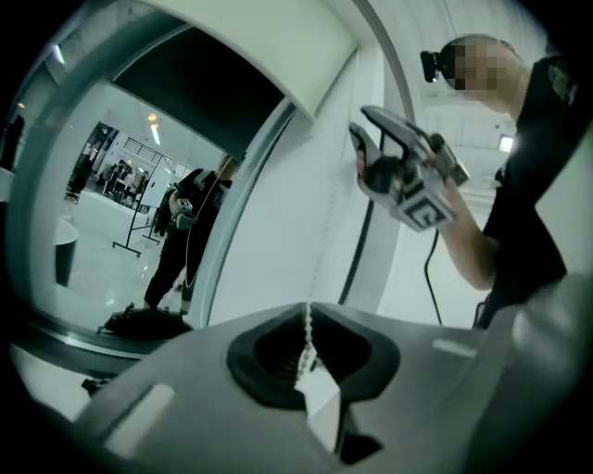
Compare point (346, 143) with point (370, 235): which one is closer to the camera?
point (346, 143)

Compare point (390, 143) with point (202, 320): which one is closer to the camera?
point (202, 320)

Compare point (207, 292) with point (257, 295): which one is closer to the camera?
point (257, 295)

Tell me if point (388, 152) is beyond 0.46 metres from the camera.
yes

